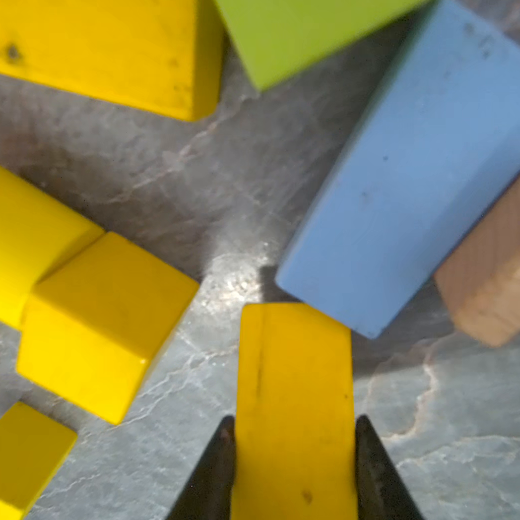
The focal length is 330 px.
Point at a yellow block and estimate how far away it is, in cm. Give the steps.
Location: (295, 485)
Endpoints: (235, 429), (354, 429)
Apparent size = 354 − 235 = 119 px
True size ≈ 3.0 cm
Depth = focal length × true size / apparent size = 330 × 3.0 / 119 = 8.3 cm
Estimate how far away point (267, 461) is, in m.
0.08
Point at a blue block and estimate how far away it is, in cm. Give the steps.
Location: (467, 109)
Endpoints: (353, 134), (479, 217)
Apparent size = √((479 − 353)² + (217 − 134)²) = 151 px
True size ≈ 2.9 cm
Depth = focal length × true size / apparent size = 330 × 2.9 / 151 = 6.3 cm
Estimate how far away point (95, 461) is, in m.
0.16
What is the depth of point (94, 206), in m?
0.10
